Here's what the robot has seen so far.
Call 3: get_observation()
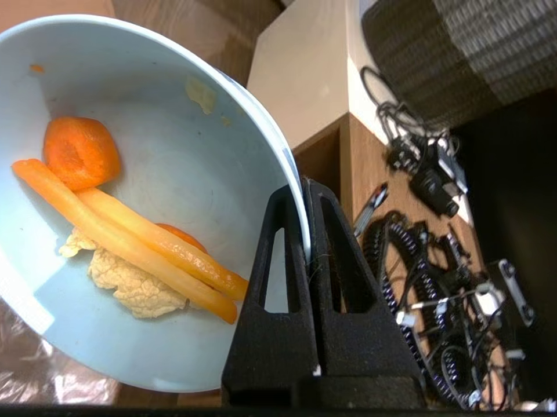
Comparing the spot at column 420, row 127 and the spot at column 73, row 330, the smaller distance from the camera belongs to the spot at column 73, row 330.
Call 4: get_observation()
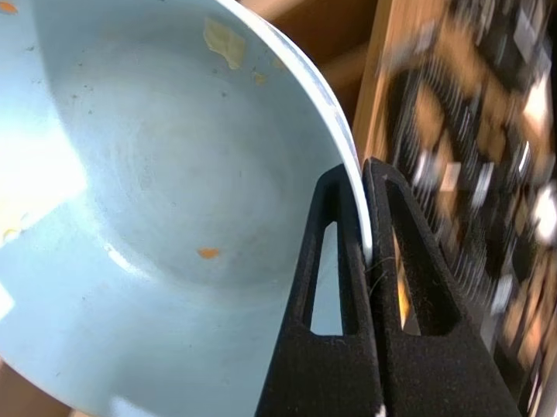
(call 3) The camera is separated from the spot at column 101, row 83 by 12.6 centimeters.
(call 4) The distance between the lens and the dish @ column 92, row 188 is 17.3 centimeters.
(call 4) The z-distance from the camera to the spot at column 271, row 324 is 16.8 centimeters.
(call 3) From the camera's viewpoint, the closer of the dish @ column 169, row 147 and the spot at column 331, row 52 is the dish @ column 169, row 147.
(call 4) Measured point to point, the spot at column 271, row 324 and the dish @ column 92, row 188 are 7.6 centimeters apart.
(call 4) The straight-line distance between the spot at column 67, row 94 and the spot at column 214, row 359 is 9.5 centimeters.
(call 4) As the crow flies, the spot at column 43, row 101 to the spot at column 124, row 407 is 9.5 centimeters.
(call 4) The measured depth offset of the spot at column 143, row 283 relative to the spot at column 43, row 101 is 2.5 centimeters.
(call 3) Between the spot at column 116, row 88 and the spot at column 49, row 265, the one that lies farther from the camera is the spot at column 49, row 265.
